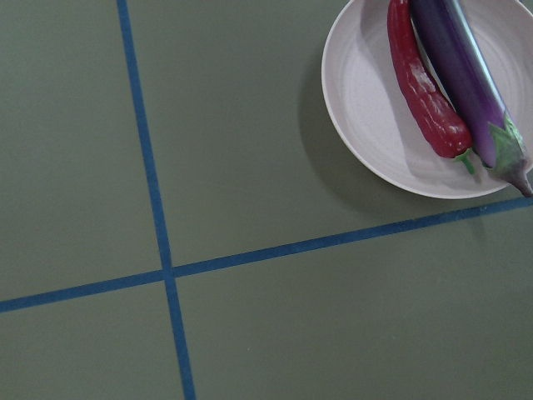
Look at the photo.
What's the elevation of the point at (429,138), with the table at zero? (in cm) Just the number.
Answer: 1.9
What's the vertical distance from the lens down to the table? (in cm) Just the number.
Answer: 35.9
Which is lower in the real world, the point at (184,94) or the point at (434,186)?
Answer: point at (184,94)
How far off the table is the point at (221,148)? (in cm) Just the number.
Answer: 0.0
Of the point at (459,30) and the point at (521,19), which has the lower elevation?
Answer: point at (521,19)
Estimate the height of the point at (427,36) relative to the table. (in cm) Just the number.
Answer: 3.4
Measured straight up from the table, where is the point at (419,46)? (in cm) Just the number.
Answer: 2.2
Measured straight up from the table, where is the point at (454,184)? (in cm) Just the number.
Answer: 2.3
